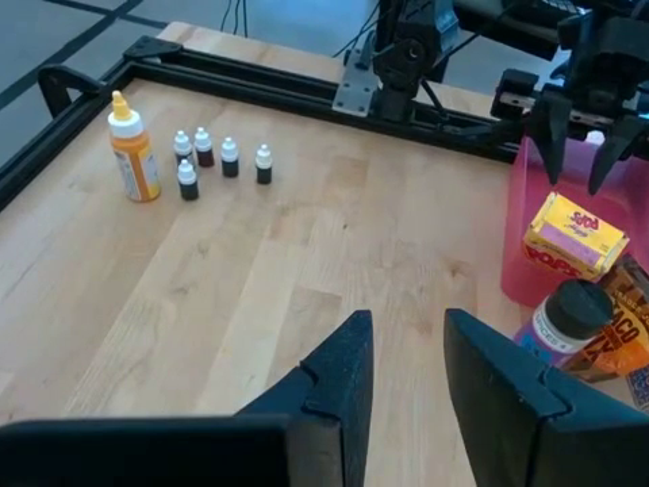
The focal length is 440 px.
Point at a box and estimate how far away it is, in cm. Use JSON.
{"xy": [578, 236], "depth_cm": 37.9}
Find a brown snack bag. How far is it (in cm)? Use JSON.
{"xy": [636, 322], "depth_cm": 35.8}
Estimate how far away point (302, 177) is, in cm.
53.2
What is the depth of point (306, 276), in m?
0.440
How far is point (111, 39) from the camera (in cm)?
214.8
